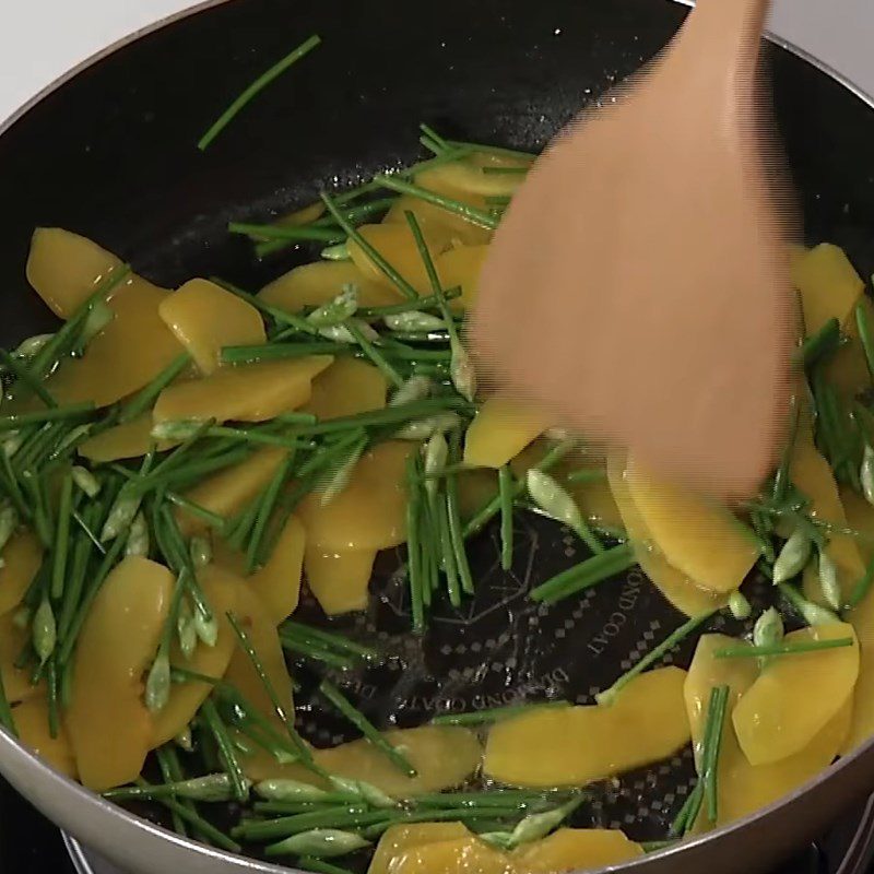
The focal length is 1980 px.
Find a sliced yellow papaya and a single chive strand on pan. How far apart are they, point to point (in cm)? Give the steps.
Sliced yellow papaya: pixel (117, 674), depth ≈ 49.8 cm
Single chive strand on pan: pixel (415, 546), depth ≈ 52.1 cm
Gap across the image ≈ 8.1 cm
Depth gap = 52.1 - 49.8 = 2.3 cm
Distance = sqrt(gap across the image^2 + depth gap^2) = sqrt(8.1^2 + 2.3^2) = 8.4 cm
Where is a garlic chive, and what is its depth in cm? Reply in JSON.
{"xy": [319, 843], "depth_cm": 48.2}
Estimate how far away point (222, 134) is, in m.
0.597
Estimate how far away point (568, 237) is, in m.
0.520
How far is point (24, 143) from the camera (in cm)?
54.9
